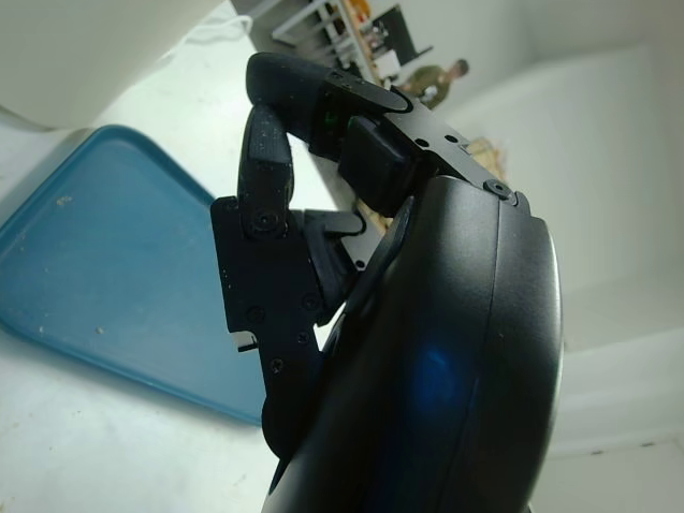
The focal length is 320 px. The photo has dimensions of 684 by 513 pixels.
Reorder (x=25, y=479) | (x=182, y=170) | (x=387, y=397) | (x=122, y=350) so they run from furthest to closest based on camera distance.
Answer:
(x=182, y=170)
(x=122, y=350)
(x=25, y=479)
(x=387, y=397)

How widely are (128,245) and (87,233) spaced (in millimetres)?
25

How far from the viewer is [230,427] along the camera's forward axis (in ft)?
0.797

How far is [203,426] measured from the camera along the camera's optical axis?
0.224m

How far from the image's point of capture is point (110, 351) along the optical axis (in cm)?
18.5

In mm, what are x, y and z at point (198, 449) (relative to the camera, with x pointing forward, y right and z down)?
(216, -97, 130)

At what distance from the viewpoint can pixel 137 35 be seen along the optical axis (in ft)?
0.506

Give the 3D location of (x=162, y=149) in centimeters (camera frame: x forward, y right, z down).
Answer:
(26.2, -14.8, -8.8)

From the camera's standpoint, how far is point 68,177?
0.195 meters

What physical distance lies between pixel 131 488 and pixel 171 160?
230 mm

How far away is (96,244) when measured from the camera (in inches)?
7.80

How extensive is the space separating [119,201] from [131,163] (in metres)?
0.037

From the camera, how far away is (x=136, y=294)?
0.211m

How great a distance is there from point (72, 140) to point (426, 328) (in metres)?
0.261

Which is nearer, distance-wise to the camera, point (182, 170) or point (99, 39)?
point (99, 39)

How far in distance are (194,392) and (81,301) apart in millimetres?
95

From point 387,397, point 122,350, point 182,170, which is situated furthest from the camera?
point 182,170

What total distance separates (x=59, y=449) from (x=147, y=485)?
0.180 feet

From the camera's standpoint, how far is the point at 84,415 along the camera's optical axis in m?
0.165

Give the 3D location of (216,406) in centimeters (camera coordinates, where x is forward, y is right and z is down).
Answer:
(23.6, -9.2, 11.0)

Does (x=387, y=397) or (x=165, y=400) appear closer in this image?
(x=387, y=397)

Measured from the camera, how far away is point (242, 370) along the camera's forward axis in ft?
0.879

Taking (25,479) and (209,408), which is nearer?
(25,479)
